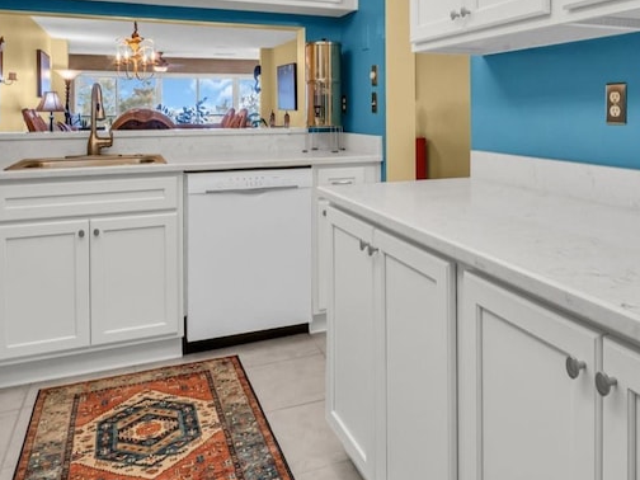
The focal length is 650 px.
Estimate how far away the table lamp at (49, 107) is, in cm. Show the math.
Edge pixels: (50, 90), (52, 131)
Real size ≈ 22.9 cm
Size in the image = √((52 − 50)² + (131 − 90)²) = 41 px
Distance from the camera = focal length × real size ÷ size in the image = 650 × 22.9 ÷ 41 = 363.0 cm
